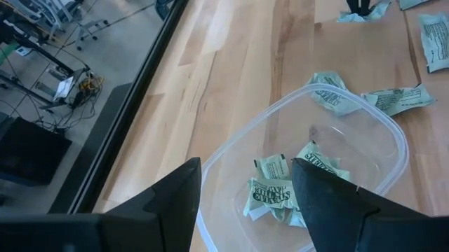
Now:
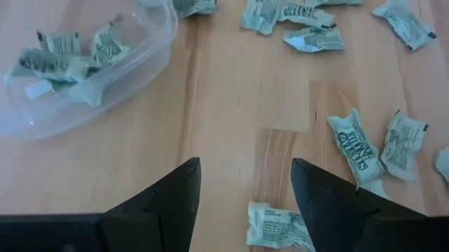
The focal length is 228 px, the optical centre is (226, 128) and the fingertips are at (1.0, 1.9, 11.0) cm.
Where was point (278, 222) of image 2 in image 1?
out of view
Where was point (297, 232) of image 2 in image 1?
out of view
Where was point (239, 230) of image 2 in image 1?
out of view
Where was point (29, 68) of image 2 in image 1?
[260, 200]
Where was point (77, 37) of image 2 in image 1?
[284, 159]
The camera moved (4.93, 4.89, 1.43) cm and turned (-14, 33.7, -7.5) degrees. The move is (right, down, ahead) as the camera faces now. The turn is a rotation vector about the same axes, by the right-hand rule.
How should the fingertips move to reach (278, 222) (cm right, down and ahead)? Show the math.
Match in image 1: out of view, so can't triangulate
Estimated depth ≈ 14.8 cm
Right of the camera = (x - centre x) * depth / focal length = (278 - 226) * 14.8 / 228 = 3.4 cm
Down from the camera = (y - centre y) * depth / focal length = (222 - 128) * 14.8 / 228 = 6.1 cm
From the fingertips = (right, down, depth) - fingertips = (3.4, 6.1, 14.8) - (1.0, 1.9, 11.0) = (2.4, 4.2, 3.8) cm
Between the fingers? no
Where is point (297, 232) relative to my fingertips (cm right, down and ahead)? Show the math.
Match in image 1: out of view, so can't triangulate
Estimated depth ≈ 14.8 cm
Right of the camera = (x - centre x) * depth / focal length = (297 - 226) * 14.8 / 228 = 4.6 cm
Down from the camera = (y - centre y) * depth / focal length = (232 - 128) * 14.8 / 228 = 6.8 cm
From the fingertips = (right, down, depth) - fingertips = (4.6, 6.8, 14.8) - (1.0, 1.9, 11.0) = (3.6, 4.9, 3.8) cm
Between the fingers? no
